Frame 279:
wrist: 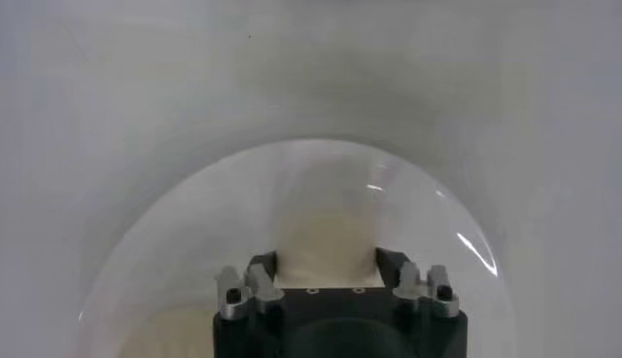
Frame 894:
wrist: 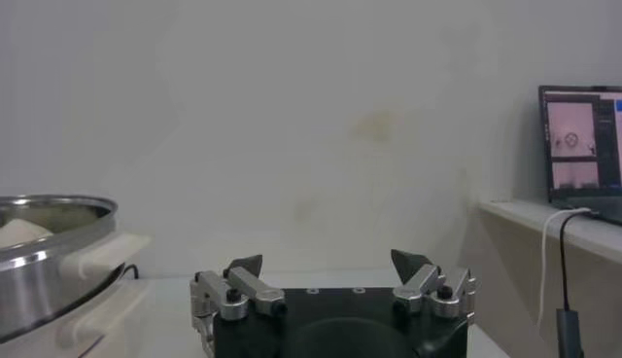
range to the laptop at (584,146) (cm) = 68.2
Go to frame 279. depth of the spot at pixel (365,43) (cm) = 25.1
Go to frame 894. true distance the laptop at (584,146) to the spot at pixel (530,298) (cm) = 38.0
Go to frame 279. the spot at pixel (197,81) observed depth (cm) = 22.5
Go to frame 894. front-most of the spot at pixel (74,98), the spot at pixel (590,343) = spot at pixel (74,98)
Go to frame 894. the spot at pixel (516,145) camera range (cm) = 72.4
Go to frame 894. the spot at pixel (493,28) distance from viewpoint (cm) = 67.8
